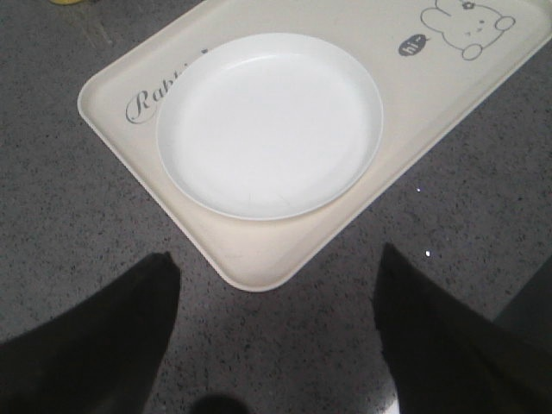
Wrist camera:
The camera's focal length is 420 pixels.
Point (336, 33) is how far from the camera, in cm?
I'd say 39.9 cm.
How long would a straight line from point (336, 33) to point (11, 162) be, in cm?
It comes to 31.5 cm.
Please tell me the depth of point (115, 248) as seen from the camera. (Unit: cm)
32.7 cm from the camera.
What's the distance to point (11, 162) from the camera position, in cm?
Depth: 37.5 cm.
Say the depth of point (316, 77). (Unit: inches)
It's 14.8 in away.
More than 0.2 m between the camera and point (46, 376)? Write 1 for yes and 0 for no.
0
